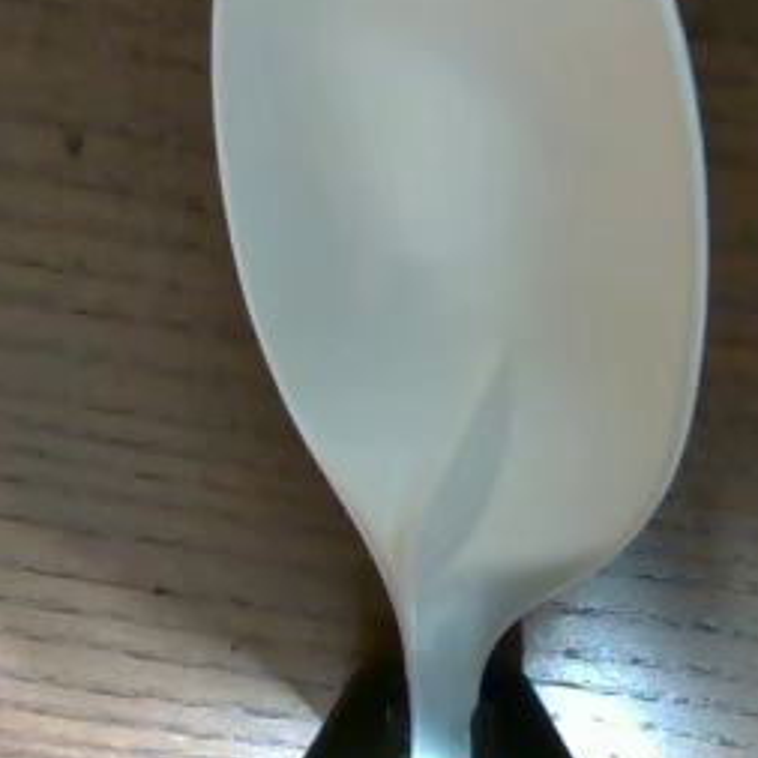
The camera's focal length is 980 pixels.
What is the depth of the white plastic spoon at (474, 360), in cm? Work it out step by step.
Physical size ≈ 3.5 cm
Edges: (276, 383), (701, 335)
Size in the image = sqrt((701 - 276)^2 + (383 - 335)^2) = 428 px
Depth = focal length * physical size / size in the image = 980 * 3.5 / 428 = 8.0 cm
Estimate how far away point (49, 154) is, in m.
0.08
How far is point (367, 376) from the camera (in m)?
0.08
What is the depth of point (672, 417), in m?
0.08
